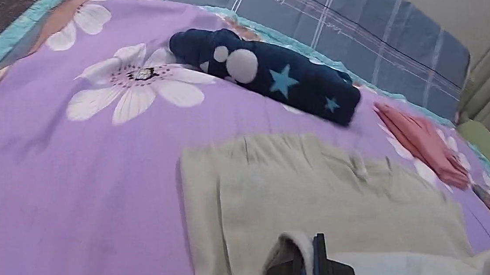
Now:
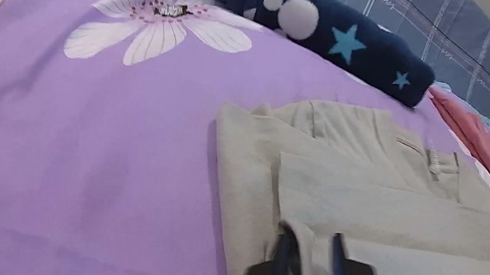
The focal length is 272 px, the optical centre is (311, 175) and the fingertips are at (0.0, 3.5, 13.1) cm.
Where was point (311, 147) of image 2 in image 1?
[246, 172]
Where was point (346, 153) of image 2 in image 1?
[276, 172]
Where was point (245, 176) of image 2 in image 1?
[202, 202]
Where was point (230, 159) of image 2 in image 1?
[191, 189]
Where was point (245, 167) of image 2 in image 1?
[201, 194]
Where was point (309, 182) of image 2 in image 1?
[248, 200]
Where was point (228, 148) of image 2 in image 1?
[190, 181]
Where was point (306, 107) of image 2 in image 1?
[241, 142]
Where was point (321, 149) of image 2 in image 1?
[255, 172]
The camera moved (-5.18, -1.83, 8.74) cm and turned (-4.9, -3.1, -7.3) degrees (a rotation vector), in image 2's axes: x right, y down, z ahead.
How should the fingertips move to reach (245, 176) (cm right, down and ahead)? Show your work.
In image 1: (202, 202)
Lens distortion: too large to triangulate
Estimated depth ~ 15.0 cm
Right of the camera = (x - centre x) * depth / focal length = (245 - 311) * 15.0 / 272 = -3.6 cm
Down from the camera = (y - centre y) * depth / focal length = (176 - 175) * 15.0 / 272 = 0.1 cm
Offset = (right, down, depth) - fingertips = (-3.6, 0.1, 15.0) - (0.0, 3.5, 13.1) = (-3.6, -3.4, 1.9) cm
Between the fingers? no
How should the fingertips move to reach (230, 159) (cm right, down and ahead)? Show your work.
In image 1: (191, 189)
Lens distortion: too large to triangulate
Estimated depth ~ 15.3 cm
Right of the camera = (x - centre x) * depth / focal length = (230 - 311) * 15.3 / 272 = -4.6 cm
Down from the camera = (y - centre y) * depth / focal length = (159 - 175) * 15.3 / 272 = -0.9 cm
Offset = (right, down, depth) - fingertips = (-4.6, -0.9, 15.3) - (0.0, 3.5, 13.1) = (-4.6, -4.4, 2.2) cm
Between the fingers? no
